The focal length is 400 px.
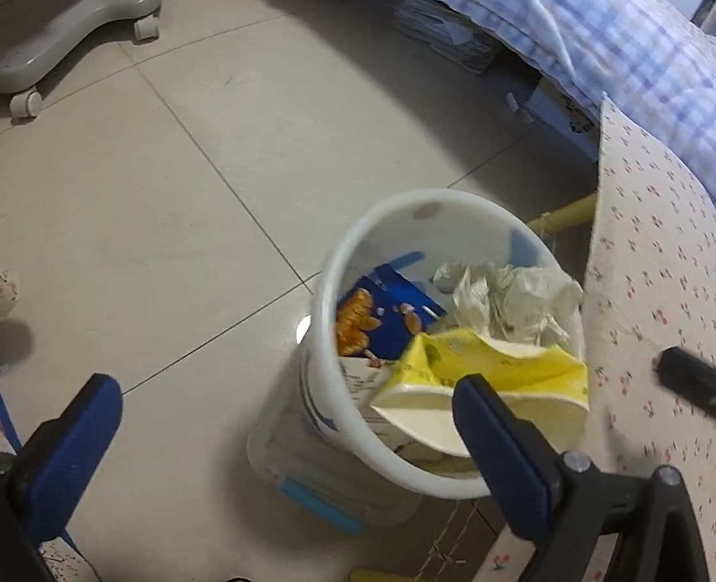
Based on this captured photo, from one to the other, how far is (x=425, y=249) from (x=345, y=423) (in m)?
0.17

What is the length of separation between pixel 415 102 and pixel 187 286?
571 millimetres

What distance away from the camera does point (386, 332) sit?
0.29 meters

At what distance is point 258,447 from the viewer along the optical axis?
332mm

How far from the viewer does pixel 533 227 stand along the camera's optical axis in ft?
1.88

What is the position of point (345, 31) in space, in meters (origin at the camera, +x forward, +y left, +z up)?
(0.794, 0.006, 0.606)

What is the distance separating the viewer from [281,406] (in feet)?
1.14

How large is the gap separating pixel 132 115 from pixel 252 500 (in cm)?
64.6

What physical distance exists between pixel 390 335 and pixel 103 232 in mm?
446

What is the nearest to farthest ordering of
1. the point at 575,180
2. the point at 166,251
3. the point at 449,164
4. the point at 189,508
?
the point at 189,508
the point at 166,251
the point at 449,164
the point at 575,180

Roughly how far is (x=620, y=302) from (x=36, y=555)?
0.33m

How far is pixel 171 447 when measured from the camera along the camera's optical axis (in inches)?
16.23

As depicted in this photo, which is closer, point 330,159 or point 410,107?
point 330,159

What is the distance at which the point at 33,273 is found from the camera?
1.409 ft

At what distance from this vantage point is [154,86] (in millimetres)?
607

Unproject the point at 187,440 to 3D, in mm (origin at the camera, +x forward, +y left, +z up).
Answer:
(422, 197, -184)

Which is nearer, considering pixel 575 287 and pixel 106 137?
pixel 575 287

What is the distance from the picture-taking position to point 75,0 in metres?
0.53

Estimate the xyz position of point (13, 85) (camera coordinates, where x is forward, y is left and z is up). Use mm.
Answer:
(454, 629, 388)

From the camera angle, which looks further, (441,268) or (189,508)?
(189,508)

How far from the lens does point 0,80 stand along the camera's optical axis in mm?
435

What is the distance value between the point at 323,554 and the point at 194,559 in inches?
6.15

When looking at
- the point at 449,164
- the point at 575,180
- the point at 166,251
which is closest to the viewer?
the point at 166,251
